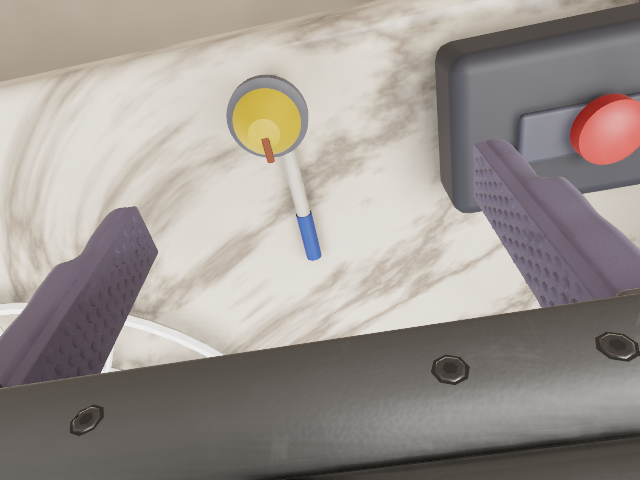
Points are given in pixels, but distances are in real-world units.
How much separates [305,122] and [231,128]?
1.58 inches

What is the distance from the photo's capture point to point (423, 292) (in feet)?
1.269

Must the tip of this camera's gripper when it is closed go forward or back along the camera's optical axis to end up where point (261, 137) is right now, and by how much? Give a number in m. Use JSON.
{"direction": "forward", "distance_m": 0.072}

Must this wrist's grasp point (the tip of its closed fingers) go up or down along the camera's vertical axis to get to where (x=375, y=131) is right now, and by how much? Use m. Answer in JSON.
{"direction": "up", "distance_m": 0.060}

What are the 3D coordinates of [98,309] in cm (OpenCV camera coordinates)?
(-5.9, 1.9, 12.0)

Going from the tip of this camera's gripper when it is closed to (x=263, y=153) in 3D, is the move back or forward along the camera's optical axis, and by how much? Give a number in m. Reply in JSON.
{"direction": "forward", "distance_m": 0.087}

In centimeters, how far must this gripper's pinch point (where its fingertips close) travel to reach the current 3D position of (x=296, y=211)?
18.1

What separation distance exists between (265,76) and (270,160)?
4.4 centimetres

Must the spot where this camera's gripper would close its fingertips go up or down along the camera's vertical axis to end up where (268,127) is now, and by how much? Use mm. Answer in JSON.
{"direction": "up", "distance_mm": 42}

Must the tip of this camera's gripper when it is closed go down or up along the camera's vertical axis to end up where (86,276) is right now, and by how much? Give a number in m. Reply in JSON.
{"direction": "down", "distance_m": 0.023}

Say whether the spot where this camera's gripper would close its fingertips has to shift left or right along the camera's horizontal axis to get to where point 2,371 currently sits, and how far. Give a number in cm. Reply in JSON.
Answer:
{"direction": "left", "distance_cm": 6.1}

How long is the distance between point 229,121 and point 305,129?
1.61 inches

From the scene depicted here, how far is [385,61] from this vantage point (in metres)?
0.281

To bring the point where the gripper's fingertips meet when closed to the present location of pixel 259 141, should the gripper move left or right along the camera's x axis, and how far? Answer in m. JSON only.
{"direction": "left", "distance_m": 0.025}

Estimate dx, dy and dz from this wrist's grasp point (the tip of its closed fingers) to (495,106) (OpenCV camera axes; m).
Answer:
(0.101, -0.060, 0.095)

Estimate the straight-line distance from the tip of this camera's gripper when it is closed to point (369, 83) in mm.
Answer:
165

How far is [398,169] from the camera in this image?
32.2 centimetres

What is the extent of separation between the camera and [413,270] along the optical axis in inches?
14.69

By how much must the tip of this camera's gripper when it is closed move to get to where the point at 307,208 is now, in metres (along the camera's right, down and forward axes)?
(-0.004, -0.010, 0.177)

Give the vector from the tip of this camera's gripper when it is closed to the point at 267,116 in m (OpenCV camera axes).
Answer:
(-0.021, -0.047, 0.069)
